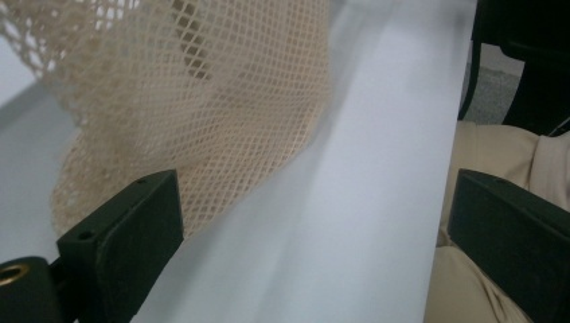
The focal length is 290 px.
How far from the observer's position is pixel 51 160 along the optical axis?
221mm

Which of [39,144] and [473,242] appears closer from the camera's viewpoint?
[473,242]

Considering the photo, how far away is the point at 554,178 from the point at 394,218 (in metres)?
0.230

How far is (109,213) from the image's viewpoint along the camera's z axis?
0.218ft

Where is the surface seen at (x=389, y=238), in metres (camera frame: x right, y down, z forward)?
(0.073, 0.054, 0.201)

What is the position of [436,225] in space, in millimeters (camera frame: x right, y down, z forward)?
(110, 47, 209)

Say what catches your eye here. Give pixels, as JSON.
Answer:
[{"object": "mesh", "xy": [202, 101]}]

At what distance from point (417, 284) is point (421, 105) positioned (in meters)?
0.167

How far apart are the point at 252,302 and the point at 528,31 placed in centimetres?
47.2

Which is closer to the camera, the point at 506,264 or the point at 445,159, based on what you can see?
the point at 506,264

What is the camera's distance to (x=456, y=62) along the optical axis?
0.318 metres

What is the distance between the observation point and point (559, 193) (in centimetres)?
29.8

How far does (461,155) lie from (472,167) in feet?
0.061

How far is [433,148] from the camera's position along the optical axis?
24.8 cm

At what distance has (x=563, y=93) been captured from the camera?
399 millimetres

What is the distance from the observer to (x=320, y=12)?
230 mm

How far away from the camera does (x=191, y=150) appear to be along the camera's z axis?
204 mm

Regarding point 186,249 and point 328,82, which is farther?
point 328,82
